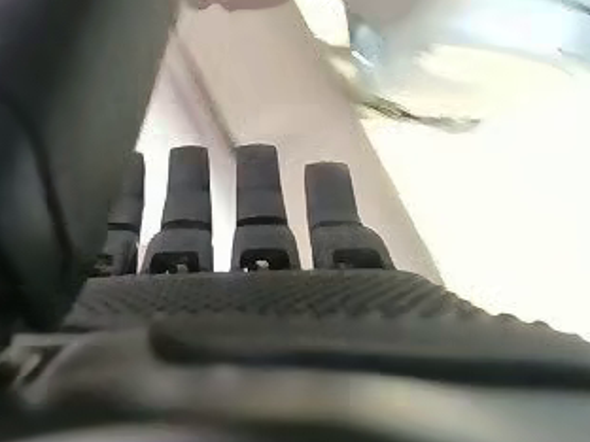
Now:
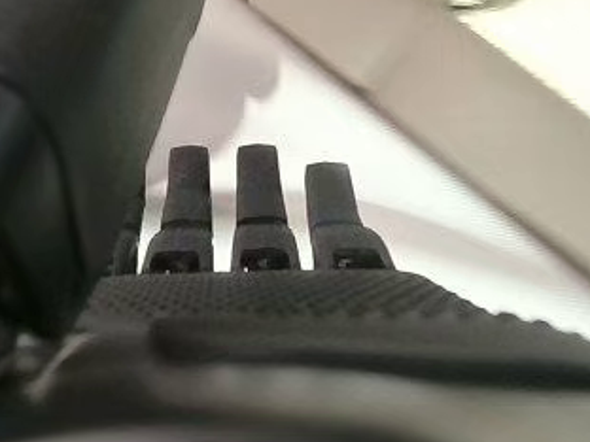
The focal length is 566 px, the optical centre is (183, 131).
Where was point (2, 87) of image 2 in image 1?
on the gripper
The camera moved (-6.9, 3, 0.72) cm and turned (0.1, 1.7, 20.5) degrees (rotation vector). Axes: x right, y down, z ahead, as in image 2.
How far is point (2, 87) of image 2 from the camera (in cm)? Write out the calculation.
Match in image 1: it moves with the camera, so can't triangulate
Estimated depth ≈ 5.2 cm
